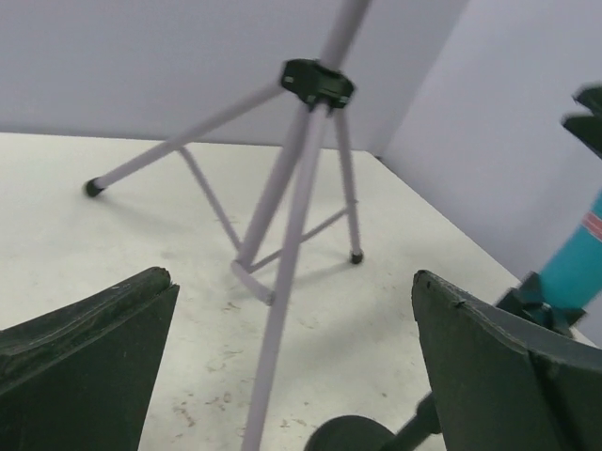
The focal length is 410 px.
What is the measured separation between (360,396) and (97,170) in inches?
17.04

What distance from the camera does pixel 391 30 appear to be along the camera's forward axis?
2.603 feet

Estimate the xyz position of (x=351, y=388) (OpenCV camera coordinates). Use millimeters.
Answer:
(52, 168, 416)

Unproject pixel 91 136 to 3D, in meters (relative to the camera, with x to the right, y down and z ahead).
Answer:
(-0.309, -0.131, 0.601)

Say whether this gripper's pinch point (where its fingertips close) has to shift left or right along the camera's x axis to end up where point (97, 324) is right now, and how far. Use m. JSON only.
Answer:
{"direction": "left", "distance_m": 0.044}

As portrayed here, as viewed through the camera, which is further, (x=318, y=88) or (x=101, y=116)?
(x=101, y=116)

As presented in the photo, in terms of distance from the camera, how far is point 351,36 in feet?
0.987

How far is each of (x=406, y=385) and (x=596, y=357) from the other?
41.4 centimetres

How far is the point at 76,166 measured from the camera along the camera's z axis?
0.529m

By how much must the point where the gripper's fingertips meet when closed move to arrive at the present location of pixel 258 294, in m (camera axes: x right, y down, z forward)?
(-0.029, 0.034, 0.163)

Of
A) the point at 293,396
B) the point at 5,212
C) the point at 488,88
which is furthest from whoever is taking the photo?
the point at 488,88

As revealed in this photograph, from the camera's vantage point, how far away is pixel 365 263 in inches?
24.09

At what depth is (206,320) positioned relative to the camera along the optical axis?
415mm

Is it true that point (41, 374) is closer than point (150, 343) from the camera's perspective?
Yes

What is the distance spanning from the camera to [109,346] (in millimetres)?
101

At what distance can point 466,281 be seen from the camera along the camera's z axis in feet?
2.246

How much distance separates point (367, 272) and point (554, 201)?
44.1cm

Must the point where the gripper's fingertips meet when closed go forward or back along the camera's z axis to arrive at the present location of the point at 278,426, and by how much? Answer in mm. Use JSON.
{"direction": "forward", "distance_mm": 205}

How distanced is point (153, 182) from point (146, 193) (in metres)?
0.031

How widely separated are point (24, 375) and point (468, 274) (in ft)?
2.377

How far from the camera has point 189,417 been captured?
0.330 metres

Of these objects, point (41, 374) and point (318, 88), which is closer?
point (41, 374)

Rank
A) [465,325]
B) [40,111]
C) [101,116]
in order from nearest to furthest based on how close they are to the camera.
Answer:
[465,325] → [40,111] → [101,116]

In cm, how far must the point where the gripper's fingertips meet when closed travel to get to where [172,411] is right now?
24.5

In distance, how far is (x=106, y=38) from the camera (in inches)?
20.83

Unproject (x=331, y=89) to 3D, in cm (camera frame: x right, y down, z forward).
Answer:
(2.3, -10.0, 30.1)
